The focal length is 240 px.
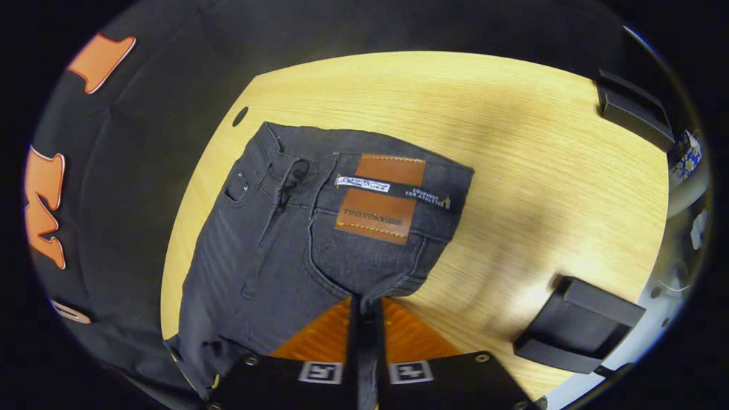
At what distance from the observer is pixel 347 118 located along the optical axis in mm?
207

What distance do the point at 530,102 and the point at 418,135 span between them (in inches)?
3.75

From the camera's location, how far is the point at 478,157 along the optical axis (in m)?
0.136

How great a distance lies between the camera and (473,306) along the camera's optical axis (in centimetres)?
11.1

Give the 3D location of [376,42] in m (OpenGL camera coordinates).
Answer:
(0.034, 0.523, -0.495)

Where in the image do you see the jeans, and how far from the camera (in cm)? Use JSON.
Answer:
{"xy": [303, 242], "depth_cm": 17.2}

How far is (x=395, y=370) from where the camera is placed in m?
0.059

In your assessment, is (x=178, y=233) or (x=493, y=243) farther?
(x=178, y=233)

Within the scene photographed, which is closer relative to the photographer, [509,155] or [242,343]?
[509,155]

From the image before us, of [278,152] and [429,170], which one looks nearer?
[429,170]

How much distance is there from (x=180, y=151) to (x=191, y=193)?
13.5cm

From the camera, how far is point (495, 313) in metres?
0.102

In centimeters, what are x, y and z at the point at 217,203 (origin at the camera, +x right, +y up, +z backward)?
(-21.9, 0.3, -29.4)

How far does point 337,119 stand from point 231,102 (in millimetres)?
471

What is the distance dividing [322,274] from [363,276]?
0.031m

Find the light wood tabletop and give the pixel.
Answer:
[548,155]

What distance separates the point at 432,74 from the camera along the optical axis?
0.571ft

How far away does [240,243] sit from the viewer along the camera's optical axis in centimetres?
22.7

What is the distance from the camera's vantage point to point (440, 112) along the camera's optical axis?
0.520 ft
